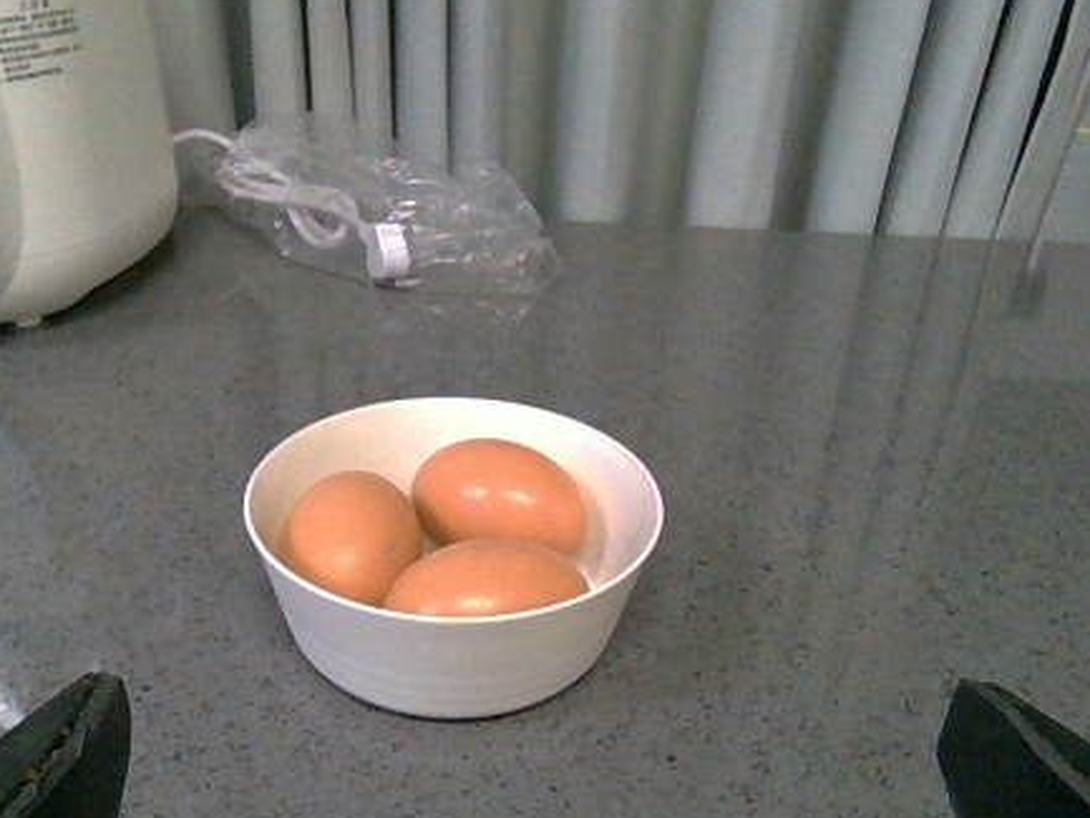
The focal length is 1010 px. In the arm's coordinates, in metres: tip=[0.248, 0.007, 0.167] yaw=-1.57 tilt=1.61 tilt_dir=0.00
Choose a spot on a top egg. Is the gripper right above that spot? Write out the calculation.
Top egg: pixel (482, 484)
Going straight down, the gripper lands: below the image
Offset right in the image ≈ 0.004 m
Offset up in the image ≈ 0.193 m
Image right, in the arm's axes = (cos(yaw), sin(yaw)) = (cos(-1.57), sin(-1.57)) = (0.001, -1.000)
Image up, in the arm's axes = (-sin(yaw), cos(yaw)) = (1.000, 0.001)
Move = offset right × image right + offset up × image up = 0.004 × (0.001, -1.000) + 0.193 × (1.000, 0.001) = (0.193, -0.004) m
Goal = tip + move = (0.248, 0.007) + (0.193, -0.004) = (0.441, 0.003) m
Distance to move = √(0.193² + (-0.004)²) = 0.193 m
Lined up (within 0.02 m)? 0.193 ≥ 0.02, so no
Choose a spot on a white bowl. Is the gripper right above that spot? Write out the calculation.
White bowl: pixel (398, 660)
Going straight down, the gripper lands: below the image
Offset right in the image ≈ -0.019 m
Offset up in the image ≈ 0.125 m
Image right, in the arm's axes = (cos(yaw), sin(yaw)) = (cos(-1.57), sin(-1.57)) = (0.001, -1.000)
Image up, in the arm's axes = (-sin(yaw), cos(yaw)) = (1.000, 0.001)
Move = offset right × image right + offset up × image up = -0.019 × (0.001, -1.000) + 0.125 × (1.000, 0.001) = (0.125, 0.019) m
Goal = tip + move = (0.248, 0.007) + (0.125, 0.019) = (0.373, 0.026) m
Distance to move = √(0.125² + 0.019²) = 0.126 m
Lined up (within 0.02 m)? 0.126 ≥ 0.02, so no
